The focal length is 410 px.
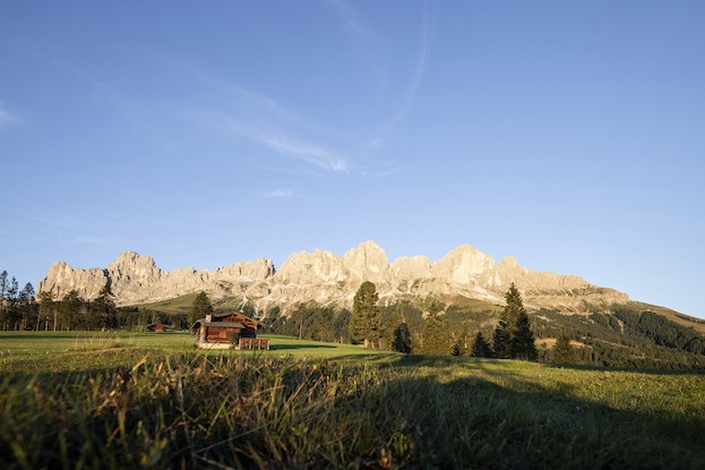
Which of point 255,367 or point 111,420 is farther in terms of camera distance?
point 255,367

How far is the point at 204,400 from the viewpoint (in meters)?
3.69

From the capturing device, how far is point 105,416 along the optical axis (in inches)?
121

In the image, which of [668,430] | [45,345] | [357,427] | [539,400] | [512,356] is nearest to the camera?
[357,427]

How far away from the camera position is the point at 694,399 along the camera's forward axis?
12.4 metres

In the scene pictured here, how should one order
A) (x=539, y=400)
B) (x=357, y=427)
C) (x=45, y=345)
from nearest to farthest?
(x=357, y=427) → (x=539, y=400) → (x=45, y=345)

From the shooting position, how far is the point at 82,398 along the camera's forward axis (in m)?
3.29

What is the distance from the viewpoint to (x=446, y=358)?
1310 inches

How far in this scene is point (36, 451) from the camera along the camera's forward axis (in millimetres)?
2258

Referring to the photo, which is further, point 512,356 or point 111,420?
point 512,356

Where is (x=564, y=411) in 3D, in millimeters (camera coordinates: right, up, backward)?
(4349, -3628, -8344)

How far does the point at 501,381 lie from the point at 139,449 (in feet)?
52.2

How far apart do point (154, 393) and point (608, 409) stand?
35.2 feet

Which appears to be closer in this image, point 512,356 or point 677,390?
point 677,390

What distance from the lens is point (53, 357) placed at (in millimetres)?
16281

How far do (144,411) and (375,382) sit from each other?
3.10m

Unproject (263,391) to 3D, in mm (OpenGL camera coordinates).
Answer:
(-900, -1572, -4086)

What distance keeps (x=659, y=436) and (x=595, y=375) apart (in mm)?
16139

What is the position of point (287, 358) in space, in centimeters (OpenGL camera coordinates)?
(-99, -190, -625)

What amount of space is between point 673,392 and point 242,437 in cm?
1667

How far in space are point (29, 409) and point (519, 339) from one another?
221 ft

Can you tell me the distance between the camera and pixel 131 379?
157 inches

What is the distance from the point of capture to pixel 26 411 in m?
2.71
